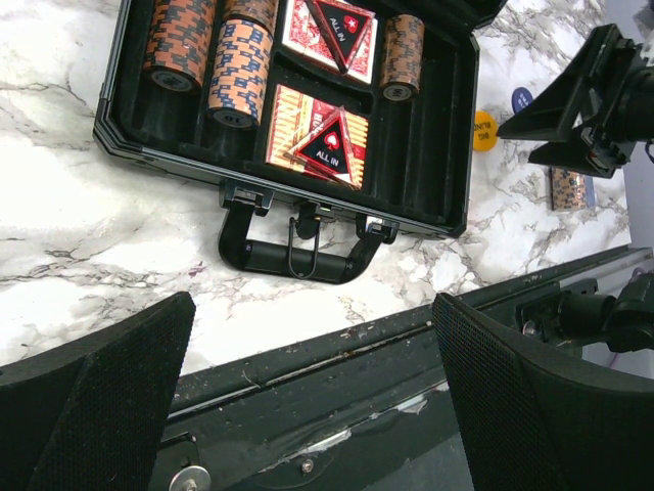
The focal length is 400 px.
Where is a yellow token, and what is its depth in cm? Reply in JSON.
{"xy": [484, 142], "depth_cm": 48.7}
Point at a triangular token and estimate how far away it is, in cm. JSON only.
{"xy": [325, 152], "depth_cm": 32.8}
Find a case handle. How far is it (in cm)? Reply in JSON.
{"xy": [255, 256], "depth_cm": 30.9}
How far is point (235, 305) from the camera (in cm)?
32.1
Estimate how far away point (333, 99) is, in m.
0.359
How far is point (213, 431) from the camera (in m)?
0.309
